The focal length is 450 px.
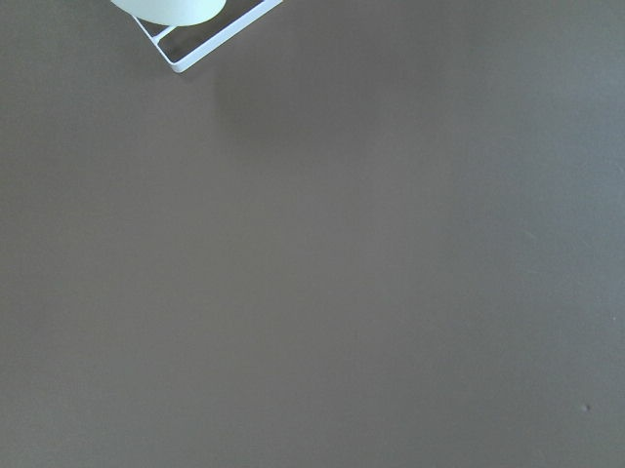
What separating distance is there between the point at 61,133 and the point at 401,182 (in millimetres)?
251

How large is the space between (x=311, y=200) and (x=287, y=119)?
0.205 ft

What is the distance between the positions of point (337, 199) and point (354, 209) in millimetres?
15

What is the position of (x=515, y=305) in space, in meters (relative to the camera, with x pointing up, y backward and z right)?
(-0.051, -0.338, 0.150)

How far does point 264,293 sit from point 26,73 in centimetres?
23.4

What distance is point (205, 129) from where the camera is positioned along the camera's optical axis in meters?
0.332

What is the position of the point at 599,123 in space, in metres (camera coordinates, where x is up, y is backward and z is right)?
(0.087, -0.347, 0.220)

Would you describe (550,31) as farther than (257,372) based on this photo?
Yes

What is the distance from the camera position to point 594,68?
350 mm

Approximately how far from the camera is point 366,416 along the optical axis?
1.073 ft

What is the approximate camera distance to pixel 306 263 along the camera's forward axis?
1.085ft

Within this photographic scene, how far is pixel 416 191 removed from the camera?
338 millimetres

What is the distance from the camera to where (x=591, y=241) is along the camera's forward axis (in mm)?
343

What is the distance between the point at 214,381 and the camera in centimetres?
32.3

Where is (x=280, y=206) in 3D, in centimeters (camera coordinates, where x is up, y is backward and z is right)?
(2.2, -33.2, -2.4)

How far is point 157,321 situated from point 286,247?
10.6cm

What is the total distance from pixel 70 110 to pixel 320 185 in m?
0.189

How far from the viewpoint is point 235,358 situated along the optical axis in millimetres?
325

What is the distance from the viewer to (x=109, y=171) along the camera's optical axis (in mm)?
328
